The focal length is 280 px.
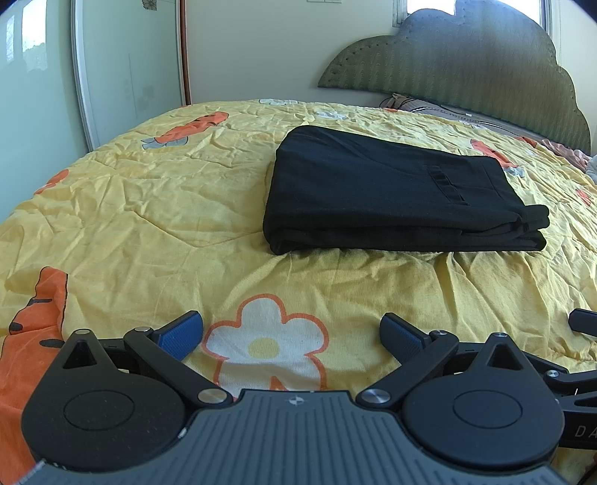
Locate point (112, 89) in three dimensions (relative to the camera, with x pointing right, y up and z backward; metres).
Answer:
(-0.681, 0.599, -0.737)

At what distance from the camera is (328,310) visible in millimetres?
154

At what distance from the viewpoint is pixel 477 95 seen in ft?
3.706

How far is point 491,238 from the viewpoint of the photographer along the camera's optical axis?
0.188 meters

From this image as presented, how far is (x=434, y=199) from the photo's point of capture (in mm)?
214

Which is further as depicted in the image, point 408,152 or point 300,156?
point 408,152

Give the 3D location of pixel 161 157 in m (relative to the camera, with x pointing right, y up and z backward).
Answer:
(-0.184, 0.127, -0.336)

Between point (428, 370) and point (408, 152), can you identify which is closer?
point (428, 370)

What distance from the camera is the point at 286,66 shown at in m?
1.226

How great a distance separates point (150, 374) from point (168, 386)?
0.014m

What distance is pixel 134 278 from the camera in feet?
0.549

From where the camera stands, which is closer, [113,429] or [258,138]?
[113,429]

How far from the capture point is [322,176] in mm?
226

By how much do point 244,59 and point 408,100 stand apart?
86.5cm

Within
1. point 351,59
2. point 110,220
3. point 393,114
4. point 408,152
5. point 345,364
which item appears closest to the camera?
point 345,364

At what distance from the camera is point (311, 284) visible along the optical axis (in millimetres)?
169

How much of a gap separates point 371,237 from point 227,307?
0.103m

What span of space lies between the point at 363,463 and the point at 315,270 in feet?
0.461

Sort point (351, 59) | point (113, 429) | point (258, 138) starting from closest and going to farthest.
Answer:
1. point (113, 429)
2. point (258, 138)
3. point (351, 59)

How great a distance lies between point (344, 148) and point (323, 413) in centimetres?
28.3

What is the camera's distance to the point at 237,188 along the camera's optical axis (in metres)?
0.266

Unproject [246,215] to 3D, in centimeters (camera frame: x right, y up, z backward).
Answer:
(-4.1, 3.0, -23.0)

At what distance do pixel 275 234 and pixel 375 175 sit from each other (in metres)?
0.123
